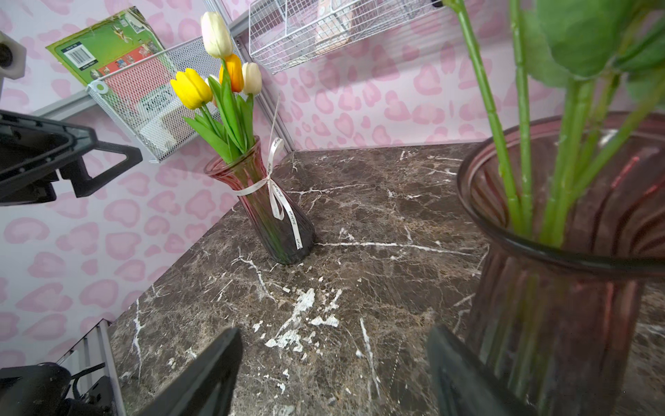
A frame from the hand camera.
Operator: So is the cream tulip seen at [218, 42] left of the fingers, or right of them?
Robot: Left.
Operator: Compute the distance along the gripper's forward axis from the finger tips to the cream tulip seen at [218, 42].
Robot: 279 millimetres.
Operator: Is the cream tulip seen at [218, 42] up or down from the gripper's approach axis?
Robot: Up.
